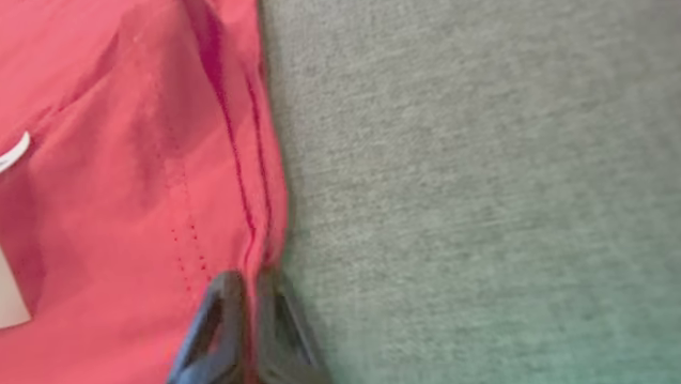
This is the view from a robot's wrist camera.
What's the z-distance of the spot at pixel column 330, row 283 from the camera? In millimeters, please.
95
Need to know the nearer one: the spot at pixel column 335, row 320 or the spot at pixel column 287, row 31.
spot at pixel column 335, row 320
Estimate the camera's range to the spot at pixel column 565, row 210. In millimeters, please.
93
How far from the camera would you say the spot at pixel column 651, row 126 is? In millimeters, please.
98
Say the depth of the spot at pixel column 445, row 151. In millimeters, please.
105
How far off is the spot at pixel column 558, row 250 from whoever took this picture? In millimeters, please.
90
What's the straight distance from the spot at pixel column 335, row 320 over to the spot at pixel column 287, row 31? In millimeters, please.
78
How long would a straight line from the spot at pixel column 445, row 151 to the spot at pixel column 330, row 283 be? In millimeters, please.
33
